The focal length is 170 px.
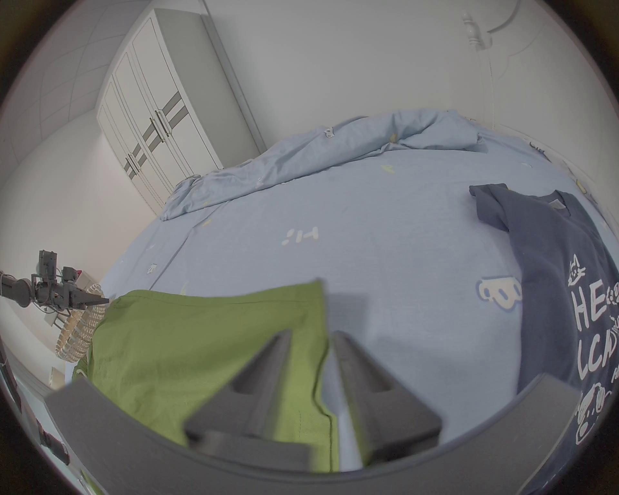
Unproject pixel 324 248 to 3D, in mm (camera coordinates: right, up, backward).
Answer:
(18, -1, -190)

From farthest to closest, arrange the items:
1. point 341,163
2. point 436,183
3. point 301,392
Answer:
point 341,163
point 436,183
point 301,392

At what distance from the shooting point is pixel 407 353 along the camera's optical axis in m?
0.092

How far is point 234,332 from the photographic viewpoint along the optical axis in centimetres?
12.2

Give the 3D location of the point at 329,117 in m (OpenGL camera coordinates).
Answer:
(0.158, 0.979, -1.062)

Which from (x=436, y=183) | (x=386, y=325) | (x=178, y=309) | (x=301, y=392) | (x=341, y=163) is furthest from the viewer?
(x=341, y=163)

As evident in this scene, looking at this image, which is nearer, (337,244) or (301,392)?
(301,392)

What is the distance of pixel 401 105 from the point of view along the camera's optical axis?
2.808ft

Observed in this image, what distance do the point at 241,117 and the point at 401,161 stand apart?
4.771 feet

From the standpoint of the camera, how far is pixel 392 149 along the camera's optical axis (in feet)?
1.220

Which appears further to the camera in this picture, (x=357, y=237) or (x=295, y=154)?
(x=295, y=154)

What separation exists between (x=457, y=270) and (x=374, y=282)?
0.255ft

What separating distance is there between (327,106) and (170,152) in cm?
127.1

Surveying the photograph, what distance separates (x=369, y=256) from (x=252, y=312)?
12.2 cm

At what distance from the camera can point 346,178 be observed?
1.033 ft

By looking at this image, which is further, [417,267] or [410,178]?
[410,178]

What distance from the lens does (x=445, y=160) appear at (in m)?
0.260

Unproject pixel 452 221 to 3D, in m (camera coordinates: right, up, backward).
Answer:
(0.167, 0.031, -0.156)

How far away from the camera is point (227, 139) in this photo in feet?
3.380

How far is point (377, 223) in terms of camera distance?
0.635 ft

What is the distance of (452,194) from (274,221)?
0.277m

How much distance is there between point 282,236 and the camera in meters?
0.235

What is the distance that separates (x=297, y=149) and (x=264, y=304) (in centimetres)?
43.0
